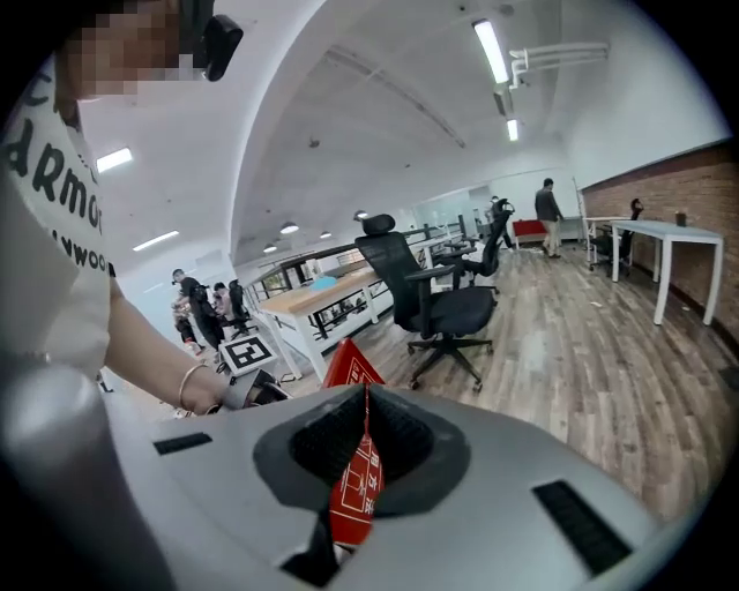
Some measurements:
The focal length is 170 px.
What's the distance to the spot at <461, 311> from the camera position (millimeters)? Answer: 871mm
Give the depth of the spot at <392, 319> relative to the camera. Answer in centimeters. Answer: 215.5cm
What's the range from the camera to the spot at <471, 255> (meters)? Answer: 1.684m
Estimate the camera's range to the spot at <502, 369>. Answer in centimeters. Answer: 91.6cm
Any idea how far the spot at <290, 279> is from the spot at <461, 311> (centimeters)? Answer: 152.0cm
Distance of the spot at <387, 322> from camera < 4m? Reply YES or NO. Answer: YES
